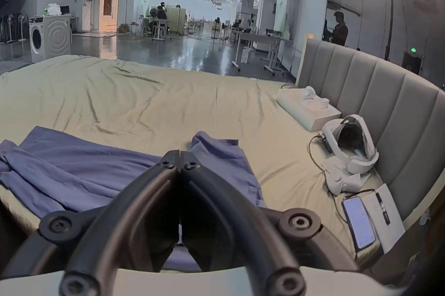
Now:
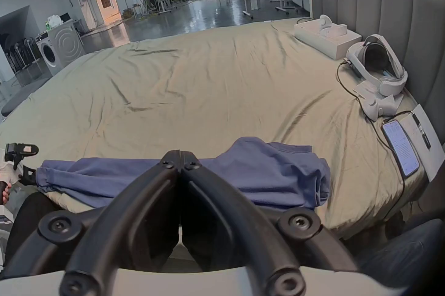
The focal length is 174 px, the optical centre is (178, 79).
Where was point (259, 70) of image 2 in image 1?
[233, 126]
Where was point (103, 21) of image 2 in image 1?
[98, 27]
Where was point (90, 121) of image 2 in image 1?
[54, 126]
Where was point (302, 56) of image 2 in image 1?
[278, 122]
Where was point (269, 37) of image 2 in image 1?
[252, 95]
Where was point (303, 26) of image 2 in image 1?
[287, 92]
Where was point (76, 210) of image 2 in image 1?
[17, 211]
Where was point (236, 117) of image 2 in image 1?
hidden
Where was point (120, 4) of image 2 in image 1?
[120, 17]
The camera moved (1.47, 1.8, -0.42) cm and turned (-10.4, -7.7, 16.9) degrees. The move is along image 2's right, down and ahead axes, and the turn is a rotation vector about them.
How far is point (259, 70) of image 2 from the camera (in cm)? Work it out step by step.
Match in image 1: (233, 126)
Lens distortion: too large to triangulate
Estimated depth: about 57.4 cm
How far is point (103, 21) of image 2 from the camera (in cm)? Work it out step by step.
Match in image 1: (98, 27)
Lens distortion: too large to triangulate
Estimated depth: about 689.9 cm
